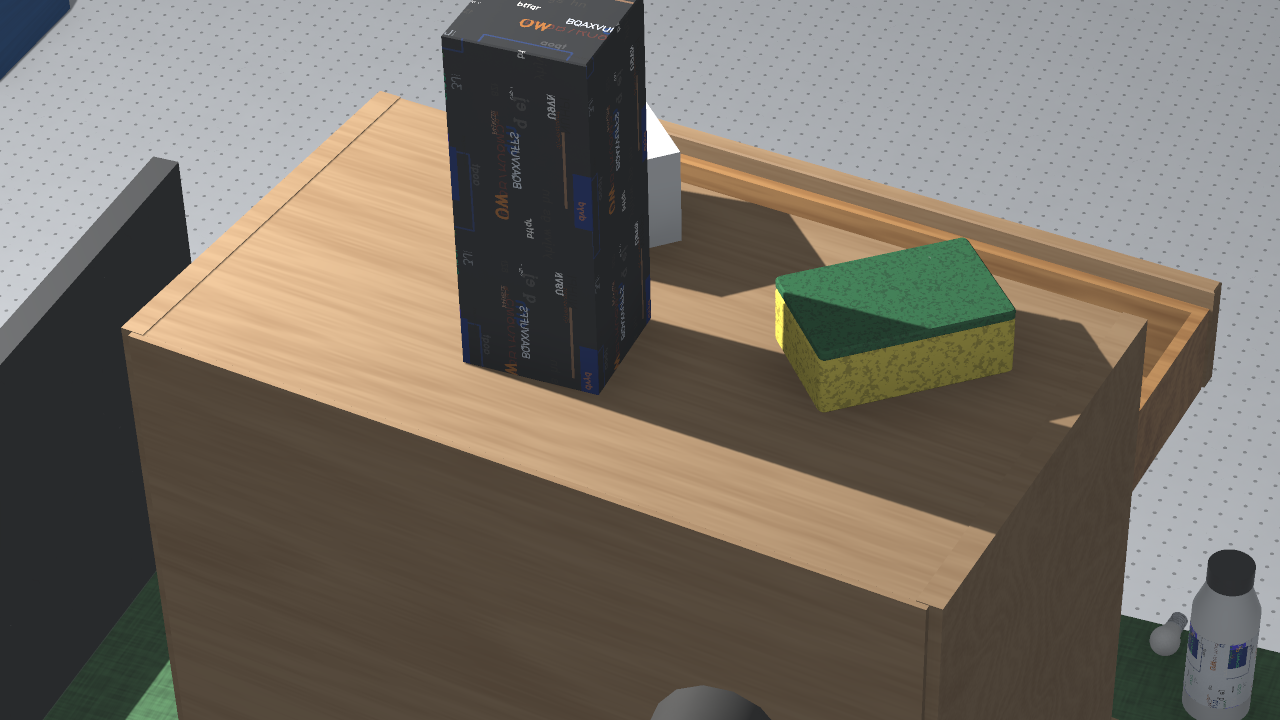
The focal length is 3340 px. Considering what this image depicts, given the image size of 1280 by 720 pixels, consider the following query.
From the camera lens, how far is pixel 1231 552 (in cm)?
210.9

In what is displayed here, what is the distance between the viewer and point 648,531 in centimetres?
163.8

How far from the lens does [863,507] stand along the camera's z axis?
1.63 meters

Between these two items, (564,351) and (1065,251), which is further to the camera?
(1065,251)

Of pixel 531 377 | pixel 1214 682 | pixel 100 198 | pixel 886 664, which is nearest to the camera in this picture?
pixel 886 664

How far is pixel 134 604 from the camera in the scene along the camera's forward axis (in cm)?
226.9

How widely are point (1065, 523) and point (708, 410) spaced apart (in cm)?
19.4

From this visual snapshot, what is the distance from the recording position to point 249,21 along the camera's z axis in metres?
4.09

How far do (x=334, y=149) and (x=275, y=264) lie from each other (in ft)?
0.36

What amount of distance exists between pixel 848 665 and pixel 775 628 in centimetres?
4.0

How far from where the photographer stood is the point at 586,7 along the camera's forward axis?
1.62 metres

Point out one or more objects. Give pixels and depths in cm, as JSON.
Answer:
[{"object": "box", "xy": [549, 185], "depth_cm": 163.5}, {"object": "sponge", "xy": [894, 324], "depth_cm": 168.2}]

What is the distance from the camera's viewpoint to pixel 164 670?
2216 mm

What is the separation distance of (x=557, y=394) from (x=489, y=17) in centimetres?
20.6

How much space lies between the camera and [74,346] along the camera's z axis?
2.25m

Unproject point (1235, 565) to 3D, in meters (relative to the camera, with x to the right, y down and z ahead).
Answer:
(0.374, 0.129, 2.099)

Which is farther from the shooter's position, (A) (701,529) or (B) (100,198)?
(B) (100,198)

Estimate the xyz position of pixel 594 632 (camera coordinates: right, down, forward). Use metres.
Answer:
(-0.023, 0.139, 1.701)
